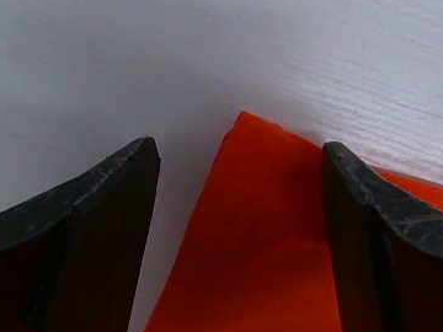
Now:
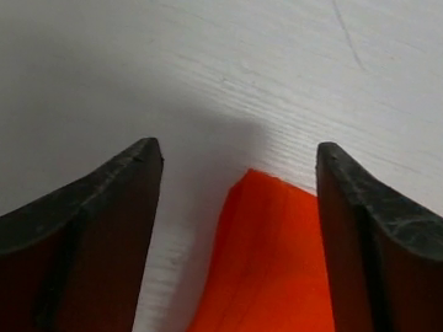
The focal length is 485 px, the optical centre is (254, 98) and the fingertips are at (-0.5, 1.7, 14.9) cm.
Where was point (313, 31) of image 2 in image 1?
out of view
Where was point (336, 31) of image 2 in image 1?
out of view
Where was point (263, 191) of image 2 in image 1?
[258, 138]
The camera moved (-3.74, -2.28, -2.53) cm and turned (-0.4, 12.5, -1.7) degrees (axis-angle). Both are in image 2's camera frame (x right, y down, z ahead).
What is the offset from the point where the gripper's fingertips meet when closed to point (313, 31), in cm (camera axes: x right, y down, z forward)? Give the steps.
Match in image 1: out of view, so can't triangulate
Depth ≈ 18.5 cm
Right of the camera = (x − centre x) × depth / focal length = (313 − 254) × 18.5 / 485 = 2.3 cm
Down from the camera = (y − centre y) × depth / focal length = (31 − 98) × 18.5 / 485 = -2.6 cm
From the fingertips = (right, down, depth) − fingertips = (2.3, -2.6, 18.5) − (-0.5, 1.7, 14.9) = (2.8, -4.3, 3.6) cm
If I closed now, would that point be between the fingertips? no
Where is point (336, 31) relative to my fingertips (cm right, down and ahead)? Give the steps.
Match in image 1: out of view, so can't triangulate
Depth ≈ 18.7 cm
Right of the camera = (x − centre x) × depth / focal length = (336 − 254) × 18.7 / 485 = 3.2 cm
Down from the camera = (y − centre y) × depth / focal length = (31 − 98) × 18.7 / 485 = -2.6 cm
From the fingertips = (right, down, depth) − fingertips = (3.2, -2.6, 18.7) − (-0.5, 1.7, 14.9) = (3.7, -4.3, 3.8) cm
If I closed now, would that point be between the fingertips? no
